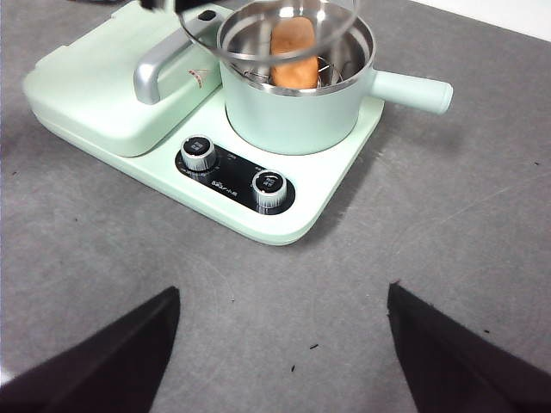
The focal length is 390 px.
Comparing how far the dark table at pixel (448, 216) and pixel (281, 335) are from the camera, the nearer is pixel (281, 335).
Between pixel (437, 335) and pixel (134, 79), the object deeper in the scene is pixel (134, 79).
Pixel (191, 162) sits 383 millimetres from the camera.
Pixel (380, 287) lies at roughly 388 millimetres from the camera.
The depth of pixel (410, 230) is 427 millimetres.
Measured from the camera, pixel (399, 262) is 404 millimetres away.
